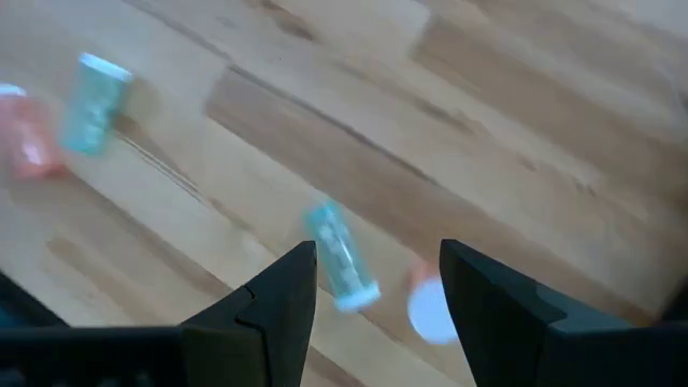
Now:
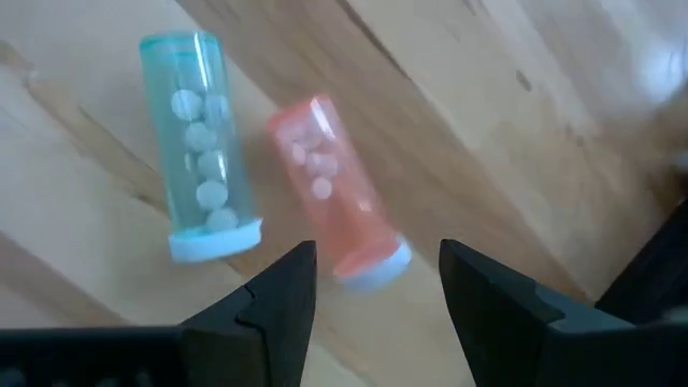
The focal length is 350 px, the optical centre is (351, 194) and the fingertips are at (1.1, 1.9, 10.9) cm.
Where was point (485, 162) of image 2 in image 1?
[512, 224]
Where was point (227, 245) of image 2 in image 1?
[359, 300]
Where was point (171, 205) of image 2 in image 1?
[333, 285]
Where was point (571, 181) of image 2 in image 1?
[594, 221]
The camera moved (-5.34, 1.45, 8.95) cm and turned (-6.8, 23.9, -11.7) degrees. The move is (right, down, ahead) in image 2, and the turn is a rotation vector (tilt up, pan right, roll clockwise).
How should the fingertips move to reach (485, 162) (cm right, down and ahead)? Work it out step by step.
In image 1: (512, 224)
Lens distortion: small
With the camera's turn undone = (512, 224) rotated by (6.8, -23.9, 11.7) degrees = (352, 196)
Disparity in x = 352 − 485 = -133 px
Pixels from centre = 352 − 351 = 1 px
Depth = (focal length × move right − pixels from centre × move ahead) ÷ disparity = (350 × (-5.34) − 1 × 8.95) ÷ (-133) = (-1869 − 8.95) ÷ (-133) = -1877.95 ÷ (-133) = 14.1 cm
Right of the camera = (x − centre x) × depth ÷ focal length = (485 − 351) × 14.1 ÷ 350 = 5.4 cm
Down from the camera = (y − centre y) × depth ÷ focal length = (162 − 194) × 14.1 ÷ 350 = -1.3 cm
Offset = (right, down, depth) − fingertips = (5.4, -1.3, 14.1) − (1.1, 1.9, 10.9) = (4.3, -3.2, 3.2) cm
Would the fingertips close on that exact spot? no
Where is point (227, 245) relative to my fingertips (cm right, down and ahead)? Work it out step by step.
In image 1: (359, 300)
Lens distortion: small
With the camera's turn undone = (359, 300) rotated by (6.8, -23.9, 11.7) degrees = (189, 247)
Disparity in x = 189 − 227 = -38 px
Pixels from centre = 189 − 351 = -162 px
Depth = (focal length × move right − pixels from centre × move ahead) ÷ disparity = (350 × (-5.34) − (-162) × 8.95) ÷ (-38) = (-1869 − (-1449.9)) ÷ (-38) = -419.1 ÷ (-38) = 11.0 cm
Right of the camera = (x − centre x) × depth ÷ focal length = (227 − 351) × 11.0 ÷ 350 = -3.9 cm
Down from the camera = (y − centre y) × depth ÷ focal length = (245 − 194) × 11.0 ÷ 350 = 1.6 cm
Offset = (right, down, depth) − fingertips = (-3.9, 1.6, 11.0) − (1.1, 1.9, 10.9) = (-5.0, -0.3, 0.1) cm
Would the fingertips close on that exact spot? no
